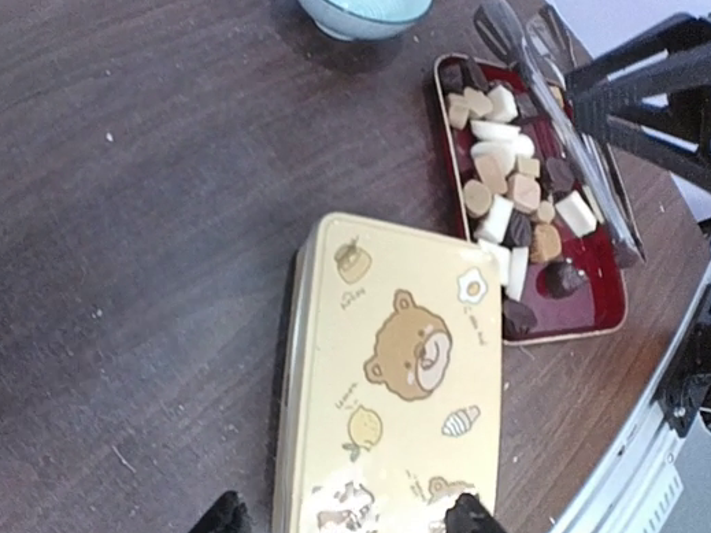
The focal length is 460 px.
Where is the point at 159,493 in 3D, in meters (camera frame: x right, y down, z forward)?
(-0.108, 0.126, 0.219)

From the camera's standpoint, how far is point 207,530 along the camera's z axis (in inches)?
2.84

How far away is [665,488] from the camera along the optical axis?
1.143ft

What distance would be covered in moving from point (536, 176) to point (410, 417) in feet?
0.735

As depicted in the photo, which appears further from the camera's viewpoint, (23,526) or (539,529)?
(539,529)

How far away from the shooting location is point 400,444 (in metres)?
0.223

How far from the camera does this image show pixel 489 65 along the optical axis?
36.5 centimetres

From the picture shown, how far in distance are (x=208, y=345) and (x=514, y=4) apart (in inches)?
18.73

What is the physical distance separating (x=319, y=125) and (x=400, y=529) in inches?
10.27

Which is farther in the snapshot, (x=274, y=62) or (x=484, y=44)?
(x=484, y=44)

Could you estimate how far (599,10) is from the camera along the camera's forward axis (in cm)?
48.6

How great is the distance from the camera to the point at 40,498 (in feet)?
0.633

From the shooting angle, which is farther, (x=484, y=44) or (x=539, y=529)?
(x=484, y=44)

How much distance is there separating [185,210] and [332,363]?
13.1 cm

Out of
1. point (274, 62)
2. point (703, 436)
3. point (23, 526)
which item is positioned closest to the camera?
point (23, 526)

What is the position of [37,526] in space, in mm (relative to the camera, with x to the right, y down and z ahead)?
(-178, 145, 187)

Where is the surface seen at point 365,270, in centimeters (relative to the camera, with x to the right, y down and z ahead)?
(0.5, 0.2, 24.2)

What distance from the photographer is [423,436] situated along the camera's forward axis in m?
0.228

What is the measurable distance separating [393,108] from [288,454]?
25.7 cm

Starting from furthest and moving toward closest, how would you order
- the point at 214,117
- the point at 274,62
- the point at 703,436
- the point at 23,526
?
the point at 703,436 → the point at 274,62 → the point at 214,117 → the point at 23,526

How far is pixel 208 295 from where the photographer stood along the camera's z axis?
25.9cm

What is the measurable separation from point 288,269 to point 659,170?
0.467 metres

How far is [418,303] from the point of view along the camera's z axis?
24.9 centimetres
